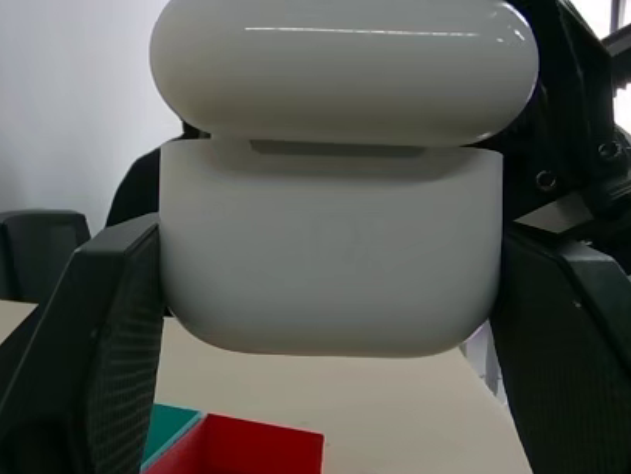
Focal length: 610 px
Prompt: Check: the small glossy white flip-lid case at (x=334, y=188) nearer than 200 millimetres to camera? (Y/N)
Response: Y

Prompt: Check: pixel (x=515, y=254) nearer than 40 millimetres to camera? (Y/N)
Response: N

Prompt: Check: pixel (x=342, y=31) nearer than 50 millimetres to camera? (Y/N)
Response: N

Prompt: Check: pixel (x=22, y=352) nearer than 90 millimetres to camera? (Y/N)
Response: Y

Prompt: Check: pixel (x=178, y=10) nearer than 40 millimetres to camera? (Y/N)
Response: N

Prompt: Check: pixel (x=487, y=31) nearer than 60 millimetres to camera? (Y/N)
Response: N

